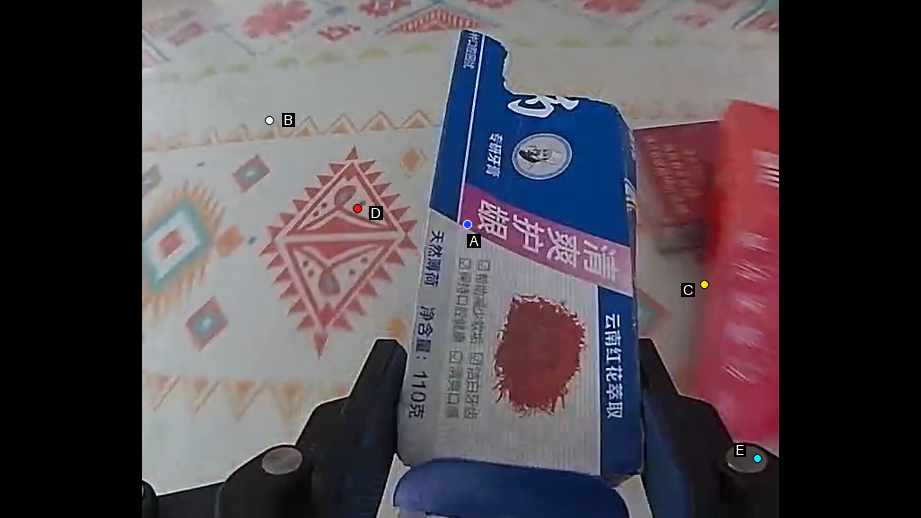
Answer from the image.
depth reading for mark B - 30.4 centimeters.
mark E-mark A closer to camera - Mark E.
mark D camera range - 25.8 centimeters.
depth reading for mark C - 21.8 centimeters.
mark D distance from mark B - 9.6 centimeters.
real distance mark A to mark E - 7.8 centimeters.
